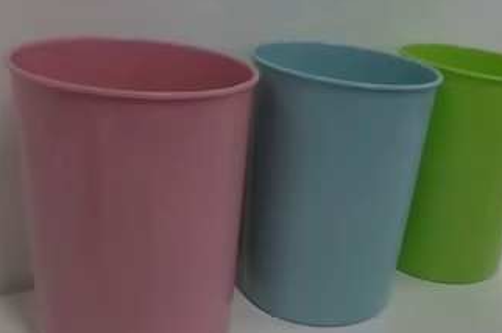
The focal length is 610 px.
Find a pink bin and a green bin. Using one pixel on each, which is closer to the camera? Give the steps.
Pink bin: at (127, 203), depth ≈ 39.2 cm
Green bin: at (473, 165), depth ≈ 60.7 cm
Comparison: 39.2 < 60.7
Answer: pink bin
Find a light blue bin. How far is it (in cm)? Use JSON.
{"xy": [335, 178], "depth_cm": 49.7}
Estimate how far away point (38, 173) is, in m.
0.39
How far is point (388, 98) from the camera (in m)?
0.47
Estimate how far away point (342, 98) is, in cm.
46.1
